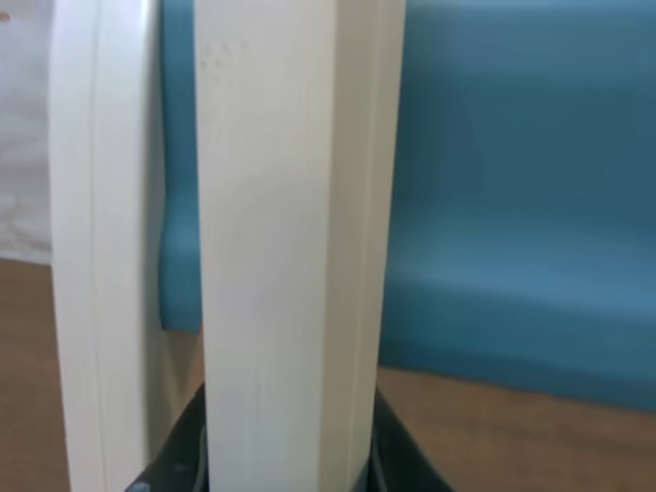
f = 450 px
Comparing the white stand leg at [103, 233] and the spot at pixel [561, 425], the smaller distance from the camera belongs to the white stand leg at [103, 233].
